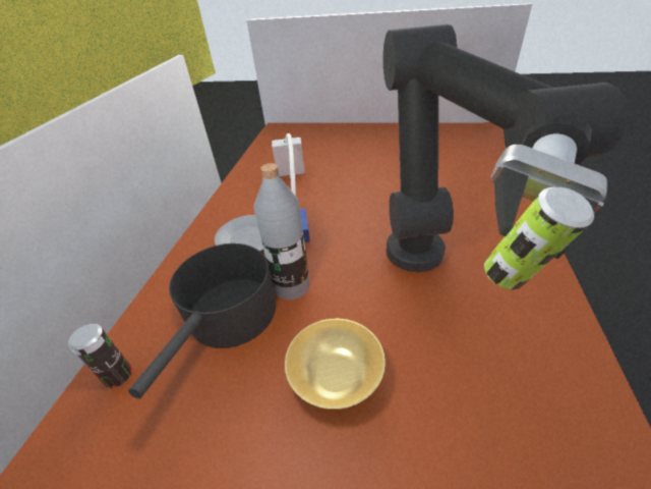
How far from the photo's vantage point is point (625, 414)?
1.876ft

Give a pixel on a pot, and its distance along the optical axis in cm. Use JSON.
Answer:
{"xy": [216, 290], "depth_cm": 84.0}

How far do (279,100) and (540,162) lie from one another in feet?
4.38

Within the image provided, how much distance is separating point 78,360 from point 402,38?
1256mm

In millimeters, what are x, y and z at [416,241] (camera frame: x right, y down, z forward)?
(211, -6, 820)

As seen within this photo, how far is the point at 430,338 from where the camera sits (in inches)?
27.72

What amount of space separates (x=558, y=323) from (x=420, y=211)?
1.159 ft

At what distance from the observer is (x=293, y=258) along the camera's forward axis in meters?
0.73

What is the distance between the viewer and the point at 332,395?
62.4 centimetres

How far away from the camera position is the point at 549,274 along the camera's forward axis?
2.661ft

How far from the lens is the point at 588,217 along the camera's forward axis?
0.34 meters

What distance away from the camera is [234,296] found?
0.82m

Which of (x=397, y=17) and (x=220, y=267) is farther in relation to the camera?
(x=397, y=17)

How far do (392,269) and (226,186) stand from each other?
672 mm

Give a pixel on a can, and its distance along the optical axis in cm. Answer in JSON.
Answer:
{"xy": [538, 236], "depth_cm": 36.3}

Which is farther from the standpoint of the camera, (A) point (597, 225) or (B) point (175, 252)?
(A) point (597, 225)

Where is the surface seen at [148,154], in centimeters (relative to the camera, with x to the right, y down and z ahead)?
(-68.0, -34.5, 135.5)

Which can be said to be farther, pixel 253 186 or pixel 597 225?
pixel 597 225

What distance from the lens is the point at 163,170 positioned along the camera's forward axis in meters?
1.45

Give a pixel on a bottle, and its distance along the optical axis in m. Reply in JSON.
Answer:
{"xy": [282, 235], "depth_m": 0.690}

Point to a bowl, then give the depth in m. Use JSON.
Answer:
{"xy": [335, 364], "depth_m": 0.672}
